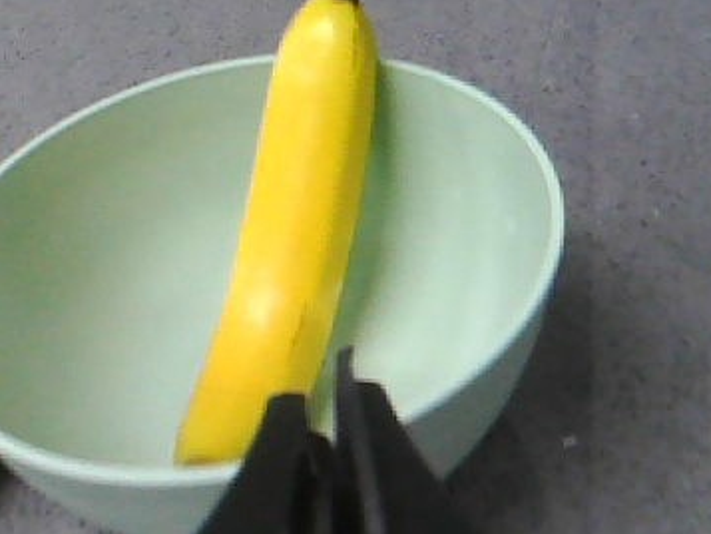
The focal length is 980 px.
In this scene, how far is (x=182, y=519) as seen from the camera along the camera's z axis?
253mm

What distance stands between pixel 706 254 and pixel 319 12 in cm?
18.9

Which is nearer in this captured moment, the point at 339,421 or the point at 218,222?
the point at 339,421

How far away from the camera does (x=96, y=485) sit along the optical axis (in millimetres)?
241

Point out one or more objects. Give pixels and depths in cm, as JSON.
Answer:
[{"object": "banana", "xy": [293, 222], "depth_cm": 34.3}]

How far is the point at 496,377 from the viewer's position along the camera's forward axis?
10.22 inches

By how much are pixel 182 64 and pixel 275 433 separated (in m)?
0.507

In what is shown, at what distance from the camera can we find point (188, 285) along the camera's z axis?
398mm

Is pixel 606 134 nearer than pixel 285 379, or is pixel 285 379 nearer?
pixel 285 379

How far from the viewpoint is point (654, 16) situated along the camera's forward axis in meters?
0.553

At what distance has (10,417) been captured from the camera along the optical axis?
300mm

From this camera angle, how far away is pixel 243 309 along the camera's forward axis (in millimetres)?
339

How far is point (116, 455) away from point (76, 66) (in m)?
0.332

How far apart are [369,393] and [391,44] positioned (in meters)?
0.475

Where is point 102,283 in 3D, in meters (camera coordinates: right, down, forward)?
(-0.098, 0.007, 0.377)

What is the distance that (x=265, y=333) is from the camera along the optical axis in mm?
335

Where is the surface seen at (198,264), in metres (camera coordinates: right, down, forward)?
(-0.065, -0.001, 0.403)

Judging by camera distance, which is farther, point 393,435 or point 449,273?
point 449,273
